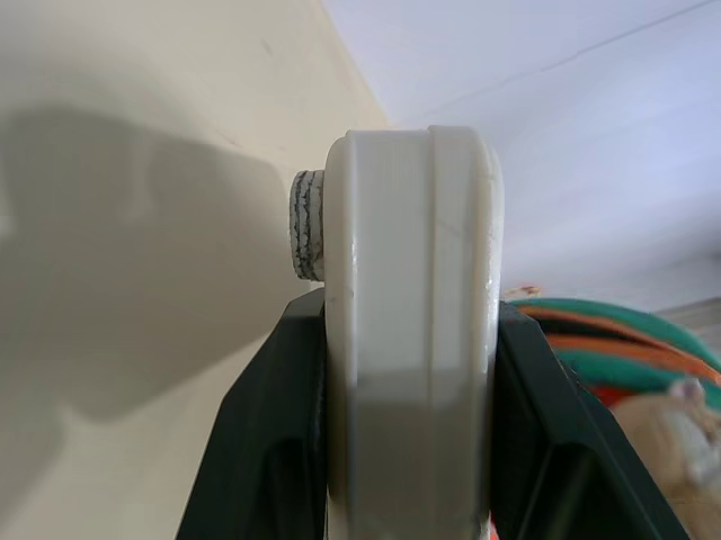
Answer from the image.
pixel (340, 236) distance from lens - 67 millimetres
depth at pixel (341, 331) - 66 millimetres
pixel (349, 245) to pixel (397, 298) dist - 11 millimetres
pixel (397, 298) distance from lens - 66 millimetres
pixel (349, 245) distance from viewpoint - 67 millimetres
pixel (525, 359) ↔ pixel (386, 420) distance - 22 millimetres
